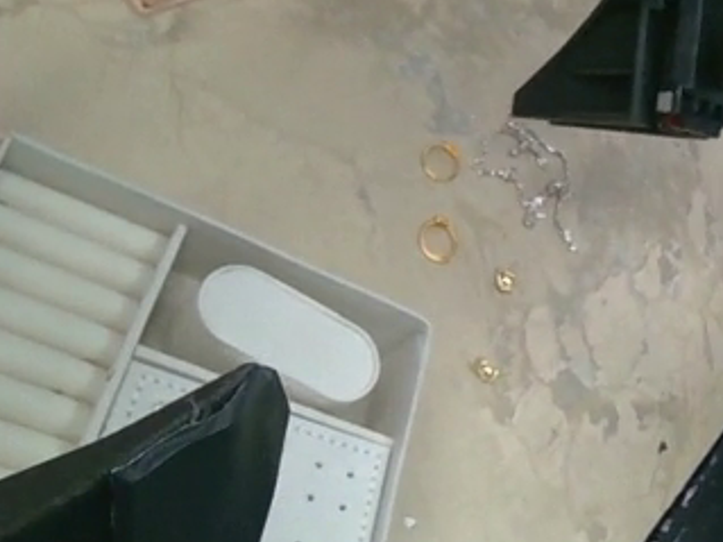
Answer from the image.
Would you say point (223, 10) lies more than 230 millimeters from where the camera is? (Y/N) Y
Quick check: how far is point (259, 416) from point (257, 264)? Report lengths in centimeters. roughly 23.6 centimeters
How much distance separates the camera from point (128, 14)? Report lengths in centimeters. roughly 49.4 centimeters
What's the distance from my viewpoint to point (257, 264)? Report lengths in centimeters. roughly 37.7 centimeters
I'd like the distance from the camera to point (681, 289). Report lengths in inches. roughly 23.5 inches
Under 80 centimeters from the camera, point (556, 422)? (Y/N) Y
